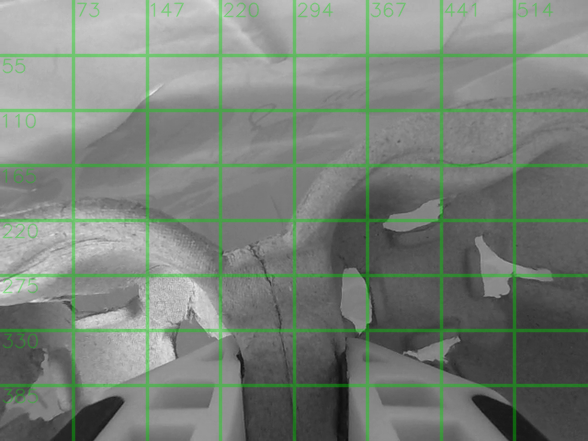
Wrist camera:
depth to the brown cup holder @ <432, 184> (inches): 3.6
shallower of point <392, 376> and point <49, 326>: point <392, 376>
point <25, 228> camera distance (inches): 2.8
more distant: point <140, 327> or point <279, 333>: point <140, 327>
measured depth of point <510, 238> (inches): 4.5
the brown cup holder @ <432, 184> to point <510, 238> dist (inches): 1.8
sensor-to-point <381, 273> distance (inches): 4.4
